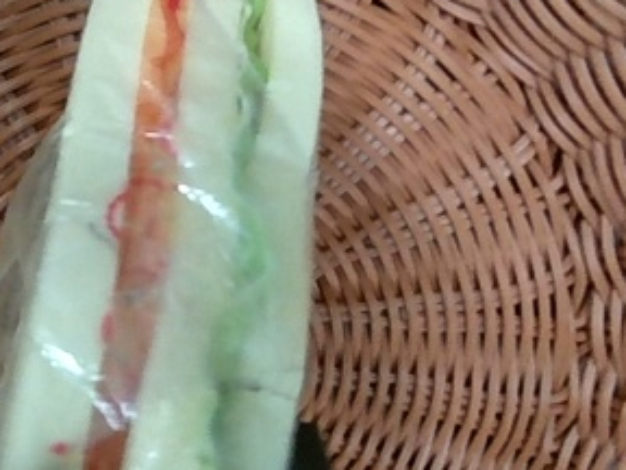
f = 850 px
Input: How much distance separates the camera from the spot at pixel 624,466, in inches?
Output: 9.0 in from the camera.
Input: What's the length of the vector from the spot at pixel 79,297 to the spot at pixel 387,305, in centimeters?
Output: roughly 11.0 cm
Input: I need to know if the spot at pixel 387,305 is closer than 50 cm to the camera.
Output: Yep
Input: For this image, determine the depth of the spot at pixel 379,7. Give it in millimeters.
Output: That's 207 mm.
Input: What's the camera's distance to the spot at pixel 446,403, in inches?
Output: Approximately 9.3 in.
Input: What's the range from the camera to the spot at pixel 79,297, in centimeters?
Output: Roughly 13.4 cm from the viewpoint.
